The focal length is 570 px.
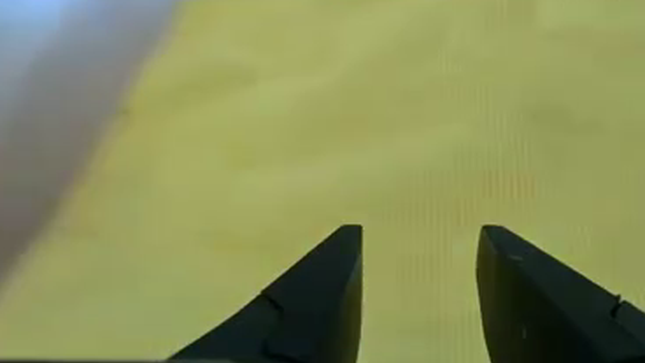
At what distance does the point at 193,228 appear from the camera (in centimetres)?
19.2

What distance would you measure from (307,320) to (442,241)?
0.104 metres

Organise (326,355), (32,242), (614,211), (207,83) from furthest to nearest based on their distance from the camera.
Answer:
1. (207,83)
2. (32,242)
3. (614,211)
4. (326,355)

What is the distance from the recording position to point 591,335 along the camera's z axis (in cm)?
6.4

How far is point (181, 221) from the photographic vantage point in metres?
0.196

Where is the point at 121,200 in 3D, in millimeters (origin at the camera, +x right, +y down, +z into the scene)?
(-71, 7, 210)

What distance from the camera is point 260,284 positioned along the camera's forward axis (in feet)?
0.562

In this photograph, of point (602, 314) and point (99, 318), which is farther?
point (99, 318)

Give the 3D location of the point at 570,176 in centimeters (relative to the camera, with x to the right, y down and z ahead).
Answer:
(7.6, -0.2, 16.7)

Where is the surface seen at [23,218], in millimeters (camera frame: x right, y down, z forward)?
(-108, 13, 217)

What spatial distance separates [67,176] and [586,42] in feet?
0.668

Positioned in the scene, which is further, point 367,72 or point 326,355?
point 367,72

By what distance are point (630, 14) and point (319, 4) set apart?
0.438 feet

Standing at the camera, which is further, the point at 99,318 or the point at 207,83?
the point at 207,83

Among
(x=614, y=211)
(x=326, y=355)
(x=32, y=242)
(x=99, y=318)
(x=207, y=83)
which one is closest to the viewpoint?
(x=326, y=355)

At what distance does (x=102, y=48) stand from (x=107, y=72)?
0.075 ft

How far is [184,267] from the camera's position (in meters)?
0.183

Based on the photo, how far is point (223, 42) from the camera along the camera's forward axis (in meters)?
0.260

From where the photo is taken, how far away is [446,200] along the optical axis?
0.173 metres

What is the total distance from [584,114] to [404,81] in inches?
2.62

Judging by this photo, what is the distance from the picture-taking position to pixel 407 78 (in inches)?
8.43

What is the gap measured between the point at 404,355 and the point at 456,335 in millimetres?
14

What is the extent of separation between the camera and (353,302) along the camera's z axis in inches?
3.17
